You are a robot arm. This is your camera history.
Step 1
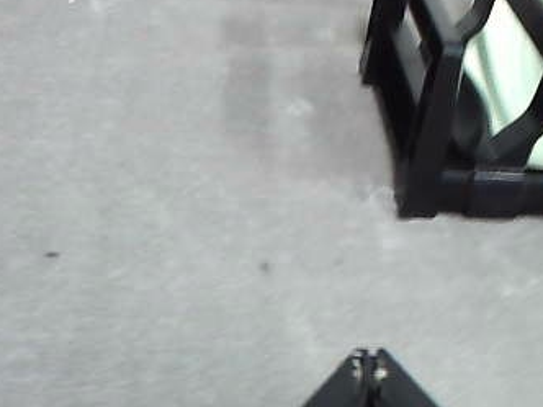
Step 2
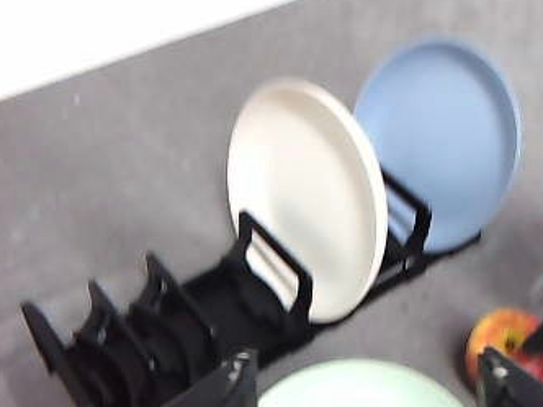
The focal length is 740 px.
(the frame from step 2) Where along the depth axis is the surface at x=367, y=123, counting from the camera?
Roughly 739 mm
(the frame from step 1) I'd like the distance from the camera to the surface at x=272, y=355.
Roughly 242 mm
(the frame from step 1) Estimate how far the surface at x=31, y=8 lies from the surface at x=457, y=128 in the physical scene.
Roughly 222 mm
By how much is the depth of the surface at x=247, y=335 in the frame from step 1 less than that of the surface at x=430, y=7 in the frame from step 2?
795 mm
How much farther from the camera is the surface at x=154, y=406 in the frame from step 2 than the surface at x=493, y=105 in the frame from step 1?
253 mm
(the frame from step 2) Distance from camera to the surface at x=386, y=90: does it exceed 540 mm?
Yes
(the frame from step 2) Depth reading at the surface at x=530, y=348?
Roughly 549 mm
